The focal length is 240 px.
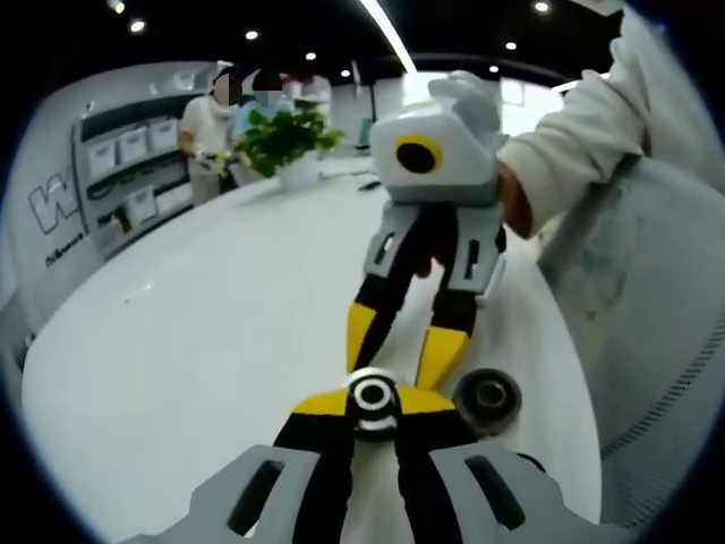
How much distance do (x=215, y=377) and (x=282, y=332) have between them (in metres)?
0.07

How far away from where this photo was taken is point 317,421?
75 mm

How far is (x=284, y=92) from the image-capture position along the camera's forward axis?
8.212ft

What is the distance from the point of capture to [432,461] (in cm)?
5.1

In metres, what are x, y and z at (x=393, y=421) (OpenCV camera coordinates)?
(0.013, 0.075, 0.110)

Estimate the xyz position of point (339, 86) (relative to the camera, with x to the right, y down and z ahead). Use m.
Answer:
(-0.620, -4.082, 3.886)

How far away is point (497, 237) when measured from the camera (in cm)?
13.0

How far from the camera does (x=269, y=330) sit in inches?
7.75

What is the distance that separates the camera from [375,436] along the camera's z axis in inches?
4.31

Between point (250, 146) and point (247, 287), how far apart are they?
0.59 meters

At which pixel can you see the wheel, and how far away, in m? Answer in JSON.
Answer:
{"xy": [373, 392], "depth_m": 0.127}

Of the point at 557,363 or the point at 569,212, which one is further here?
the point at 569,212

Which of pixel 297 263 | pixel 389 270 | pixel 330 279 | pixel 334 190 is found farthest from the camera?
pixel 334 190

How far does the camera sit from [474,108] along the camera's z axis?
0.328 feet

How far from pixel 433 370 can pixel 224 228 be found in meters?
0.56

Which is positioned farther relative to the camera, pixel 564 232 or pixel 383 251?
pixel 564 232

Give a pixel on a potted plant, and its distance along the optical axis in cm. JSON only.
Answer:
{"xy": [284, 141], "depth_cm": 61.6}

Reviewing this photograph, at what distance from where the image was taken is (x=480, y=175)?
11.6 centimetres

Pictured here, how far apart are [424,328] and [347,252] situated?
0.16 m
